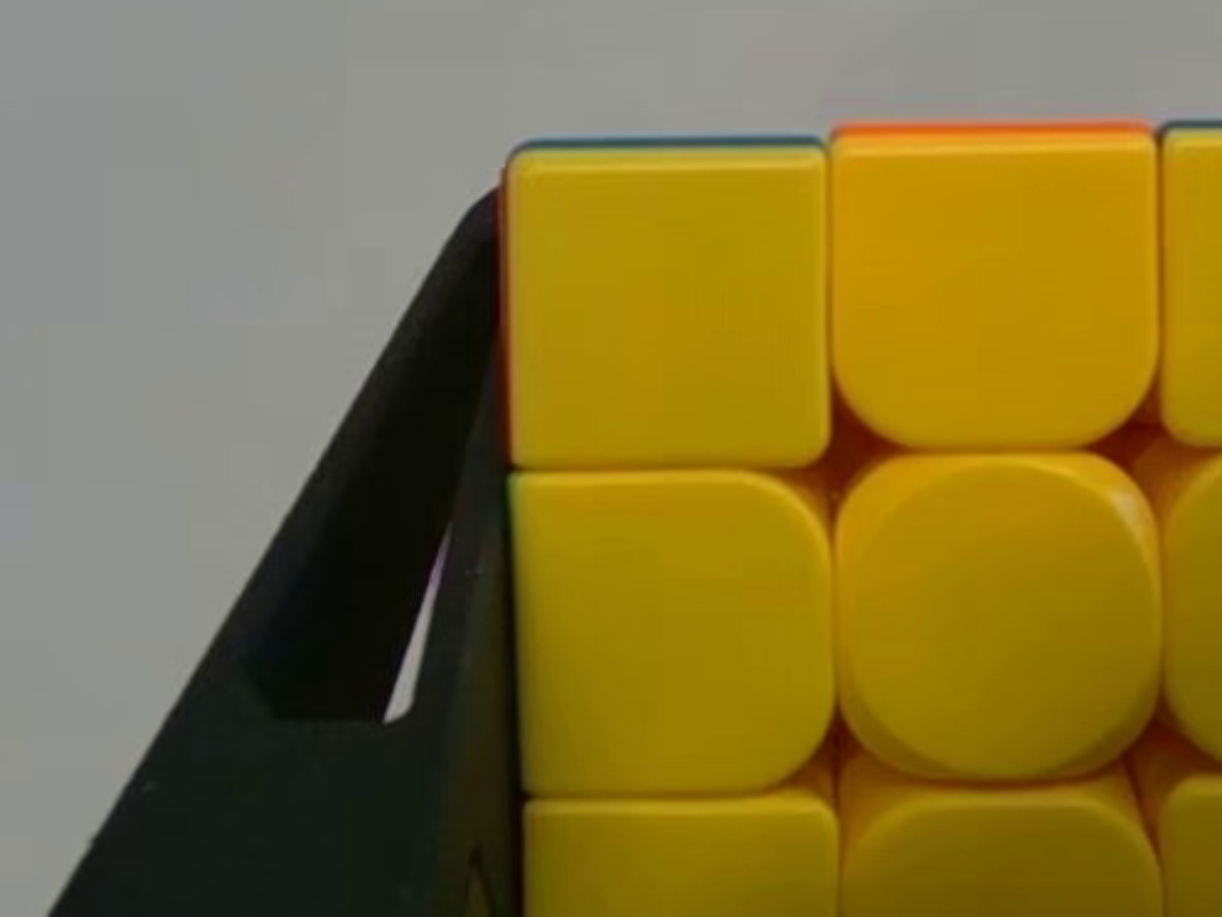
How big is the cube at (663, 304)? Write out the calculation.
Actual size ≈ 2.0 cm
Opposite edges: (506, 304), (826, 304)
Size in pixels = 826 − 506 = 320 px
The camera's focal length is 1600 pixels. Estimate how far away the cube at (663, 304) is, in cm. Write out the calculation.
Depth = focal length × actual size / size in pixels = 1600 × 2.0 / 320 = 10.0 cm
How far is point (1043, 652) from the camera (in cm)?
9.7
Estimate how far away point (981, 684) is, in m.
0.097
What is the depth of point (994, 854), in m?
0.097
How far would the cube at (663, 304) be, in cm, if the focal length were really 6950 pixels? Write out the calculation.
Depth = focal length × actual size / size in pixels = 6950 × 2.0 / 320 = 43.4 cm
